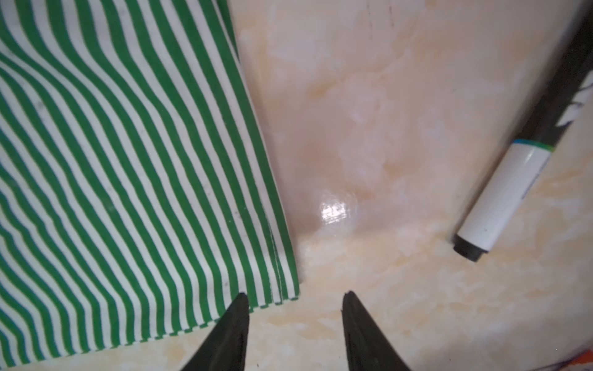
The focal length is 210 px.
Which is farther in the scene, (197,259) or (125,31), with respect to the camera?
(197,259)

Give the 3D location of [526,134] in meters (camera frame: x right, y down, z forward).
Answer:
(0.119, -0.024, 0.106)

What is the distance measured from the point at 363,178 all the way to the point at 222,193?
0.253ft

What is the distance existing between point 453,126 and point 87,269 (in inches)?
8.43

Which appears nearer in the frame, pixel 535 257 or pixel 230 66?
pixel 230 66

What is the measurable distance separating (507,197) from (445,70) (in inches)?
2.79

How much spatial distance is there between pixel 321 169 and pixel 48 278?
16.3 cm

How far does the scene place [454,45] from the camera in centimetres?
10.0

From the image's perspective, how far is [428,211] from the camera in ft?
0.41

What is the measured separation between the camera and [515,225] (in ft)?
0.43

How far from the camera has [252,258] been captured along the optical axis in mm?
123

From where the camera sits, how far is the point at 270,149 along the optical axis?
0.11 meters

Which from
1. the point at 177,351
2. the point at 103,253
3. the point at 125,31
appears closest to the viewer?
the point at 125,31

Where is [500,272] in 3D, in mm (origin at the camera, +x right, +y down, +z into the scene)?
(139, 55, 140)

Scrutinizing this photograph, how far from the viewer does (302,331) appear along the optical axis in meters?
0.14

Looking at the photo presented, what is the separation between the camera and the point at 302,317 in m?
0.14

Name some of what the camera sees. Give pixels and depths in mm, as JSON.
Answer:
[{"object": "marker pen", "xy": [500, 198], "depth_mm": 111}]

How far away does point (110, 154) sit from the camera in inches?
3.95
